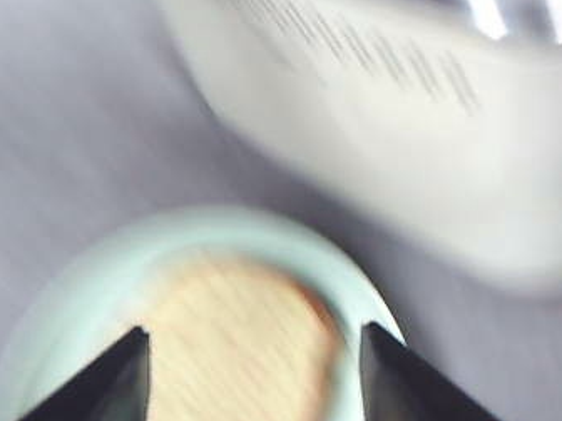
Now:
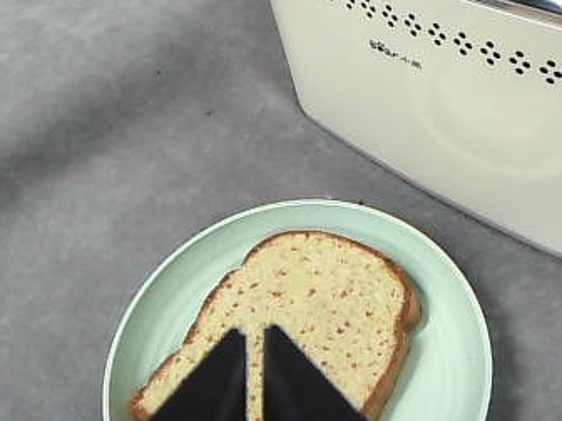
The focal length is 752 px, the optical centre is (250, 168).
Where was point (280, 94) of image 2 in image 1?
[188, 86]
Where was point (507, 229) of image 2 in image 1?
[436, 247]
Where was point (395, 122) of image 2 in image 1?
[305, 131]
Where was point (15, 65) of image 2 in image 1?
out of view
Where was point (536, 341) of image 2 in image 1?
[470, 377]
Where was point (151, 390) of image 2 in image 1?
out of view
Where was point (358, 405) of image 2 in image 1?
out of view
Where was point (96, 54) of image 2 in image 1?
out of view
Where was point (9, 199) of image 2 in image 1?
out of view
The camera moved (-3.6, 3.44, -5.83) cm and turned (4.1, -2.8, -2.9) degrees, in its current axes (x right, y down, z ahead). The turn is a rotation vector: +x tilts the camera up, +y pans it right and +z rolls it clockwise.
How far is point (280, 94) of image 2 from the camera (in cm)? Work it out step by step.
Match in image 1: (188, 86)
Lens distortion: small
Without the rotation = (188, 86) rotated by (-4.1, 2.8, 2.9) degrees = (228, 138)
Parallax in x = 228 − 280 = -52 px
Pixels from centre = 228 − 250 = -22 px
Depth = (focal length × move right − pixels from centre × move ahead) ÷ parallax = (752 × (-3.6) − (-22) × (-5.83)) ÷ (-52) = (-2707.2 − 128.26) ÷ (-52) = -2835.46 ÷ (-52) = 54.5 cm
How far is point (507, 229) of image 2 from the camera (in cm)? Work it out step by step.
Match in image 1: (436, 247)
Lens distortion: small
Without the rotation = (436, 247) rotated by (-4.1, 2.8, 2.9) degrees = (472, 314)
Parallax in y = 314 − 229 = 85 px
Pixels from centre = 314 − 168 = 146 px
Depth = (focal length × move down − pixels from centre × move ahead) ÷ parallax = (752 × 3.44 − 146 × (-5.83)) ÷ 85 = (2586.88 − (-851.18)) ÷ 85 = 3438.06 ÷ 85 = 40.4 cm
